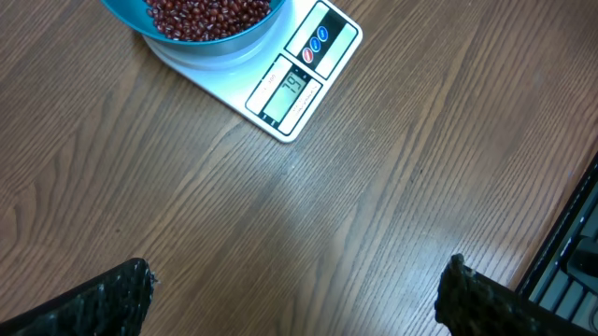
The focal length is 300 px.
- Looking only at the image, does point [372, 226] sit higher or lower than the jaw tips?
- Higher.
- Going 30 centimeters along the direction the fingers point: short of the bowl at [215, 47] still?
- No.
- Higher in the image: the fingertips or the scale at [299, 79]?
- The scale at [299, 79].
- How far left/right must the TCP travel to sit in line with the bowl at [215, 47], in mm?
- 67 millimeters left.
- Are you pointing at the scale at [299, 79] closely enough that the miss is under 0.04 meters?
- Yes.
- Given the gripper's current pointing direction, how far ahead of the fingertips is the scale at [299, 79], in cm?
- About 25.4 centimeters.
